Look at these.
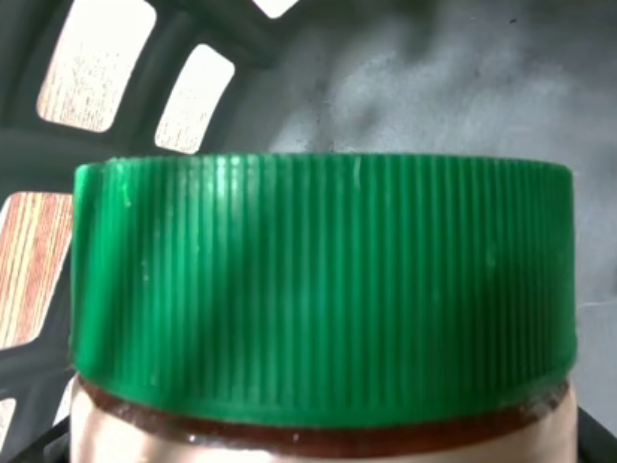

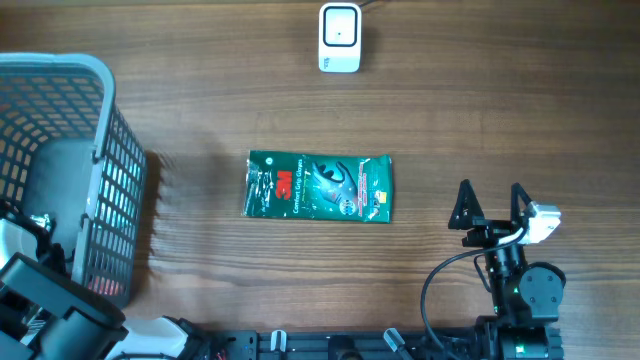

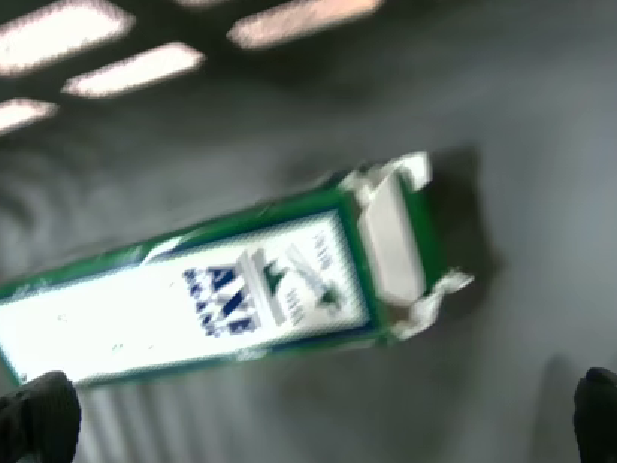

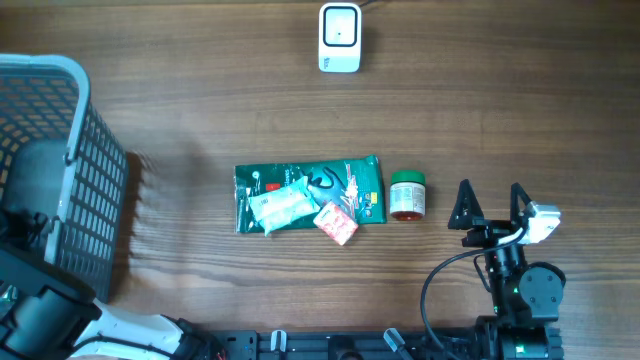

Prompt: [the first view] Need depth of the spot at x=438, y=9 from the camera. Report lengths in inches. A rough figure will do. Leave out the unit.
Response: 4

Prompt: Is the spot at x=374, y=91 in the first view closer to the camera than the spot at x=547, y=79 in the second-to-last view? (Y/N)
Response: Y

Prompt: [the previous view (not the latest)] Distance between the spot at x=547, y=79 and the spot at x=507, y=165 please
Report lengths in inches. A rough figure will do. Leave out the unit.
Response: 1

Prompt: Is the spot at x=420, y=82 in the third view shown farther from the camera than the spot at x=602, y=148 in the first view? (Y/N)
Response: Y

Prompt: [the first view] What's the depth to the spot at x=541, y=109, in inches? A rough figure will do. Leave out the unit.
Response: 4

